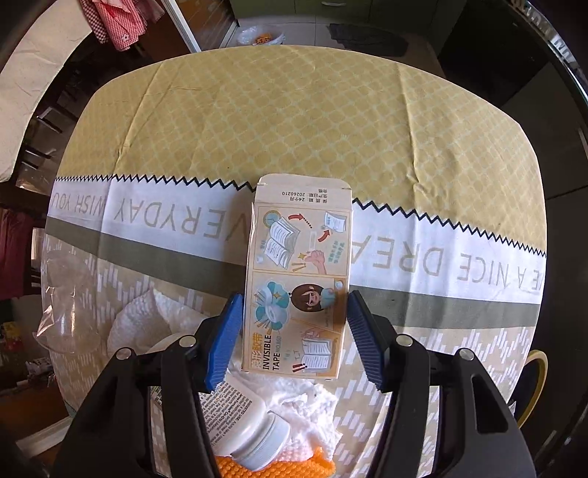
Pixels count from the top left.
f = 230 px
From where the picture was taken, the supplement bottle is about 78 millimeters away.
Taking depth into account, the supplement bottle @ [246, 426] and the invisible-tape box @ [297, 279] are 81 millimeters apart.
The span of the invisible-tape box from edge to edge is 54 millimeters.
